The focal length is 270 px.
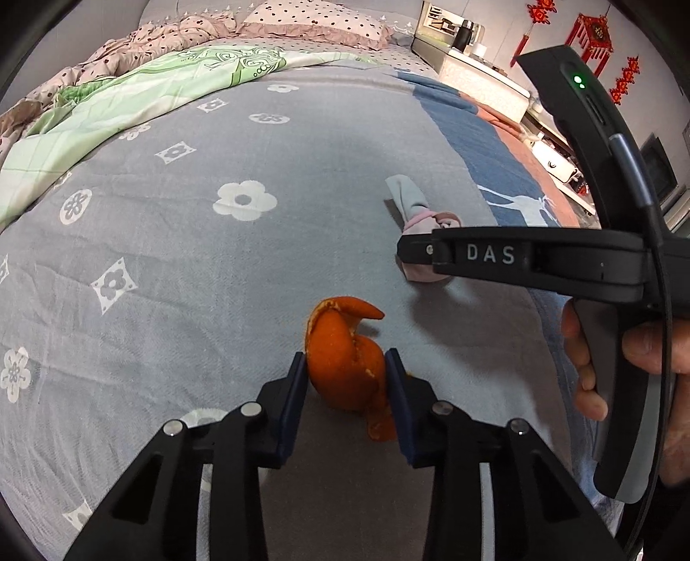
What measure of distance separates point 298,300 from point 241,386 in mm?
58

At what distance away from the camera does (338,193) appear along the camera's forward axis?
19.9 cm

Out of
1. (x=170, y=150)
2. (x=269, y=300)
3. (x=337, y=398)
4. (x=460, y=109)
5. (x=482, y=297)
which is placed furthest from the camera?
(x=460, y=109)

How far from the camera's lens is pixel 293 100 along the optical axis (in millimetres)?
282

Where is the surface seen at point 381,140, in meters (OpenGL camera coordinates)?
(0.040, 0.167, -0.254)

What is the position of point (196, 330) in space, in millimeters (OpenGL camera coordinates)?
(-81, -20, -128)

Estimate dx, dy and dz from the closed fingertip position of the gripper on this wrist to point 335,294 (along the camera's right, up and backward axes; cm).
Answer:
(-0.6, 3.4, -2.5)

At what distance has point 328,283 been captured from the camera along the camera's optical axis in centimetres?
15.9

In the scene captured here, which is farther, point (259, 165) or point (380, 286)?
point (259, 165)

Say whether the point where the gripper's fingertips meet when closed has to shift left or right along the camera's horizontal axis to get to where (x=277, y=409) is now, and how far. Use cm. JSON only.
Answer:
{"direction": "left", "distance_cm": 2.2}

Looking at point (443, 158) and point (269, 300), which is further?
point (443, 158)

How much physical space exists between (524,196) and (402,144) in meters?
0.158

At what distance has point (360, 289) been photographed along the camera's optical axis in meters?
0.161

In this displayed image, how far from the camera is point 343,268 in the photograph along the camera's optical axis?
0.166 metres

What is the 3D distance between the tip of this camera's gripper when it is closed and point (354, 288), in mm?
49

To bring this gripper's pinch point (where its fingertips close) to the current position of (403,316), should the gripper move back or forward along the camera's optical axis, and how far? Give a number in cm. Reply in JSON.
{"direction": "forward", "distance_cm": 2.6}

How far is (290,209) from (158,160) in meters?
0.161

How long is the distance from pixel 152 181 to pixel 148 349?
15.6 centimetres

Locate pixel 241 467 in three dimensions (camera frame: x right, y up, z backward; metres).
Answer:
(-0.026, -0.044, -0.053)

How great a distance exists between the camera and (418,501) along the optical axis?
0.099 m

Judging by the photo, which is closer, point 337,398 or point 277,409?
point 277,409

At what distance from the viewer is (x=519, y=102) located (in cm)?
76.3

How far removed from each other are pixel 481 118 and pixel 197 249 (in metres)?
0.505

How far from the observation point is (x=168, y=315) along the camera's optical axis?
0.128 metres

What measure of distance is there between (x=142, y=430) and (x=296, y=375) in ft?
0.296

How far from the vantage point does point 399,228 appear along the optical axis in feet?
0.631

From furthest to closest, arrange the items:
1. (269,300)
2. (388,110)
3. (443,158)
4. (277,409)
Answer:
1. (388,110)
2. (443,158)
3. (269,300)
4. (277,409)
